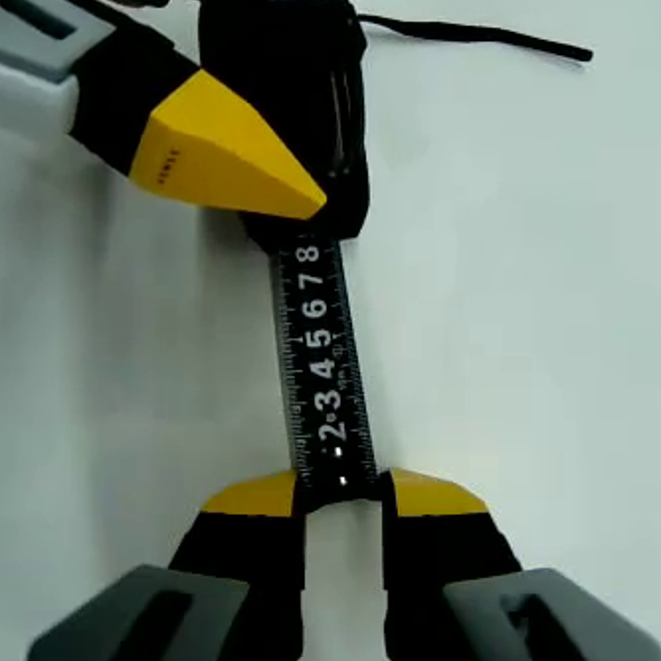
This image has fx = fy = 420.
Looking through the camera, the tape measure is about 11.8 cm away.
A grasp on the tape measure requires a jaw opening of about 2.3 cm.
